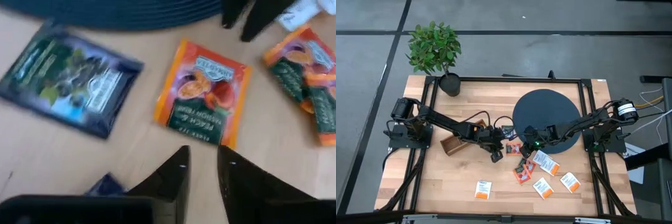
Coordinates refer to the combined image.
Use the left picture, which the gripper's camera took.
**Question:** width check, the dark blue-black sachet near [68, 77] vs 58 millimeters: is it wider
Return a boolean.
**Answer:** true

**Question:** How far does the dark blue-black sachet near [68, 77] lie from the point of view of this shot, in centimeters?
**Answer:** 14.5 centimeters

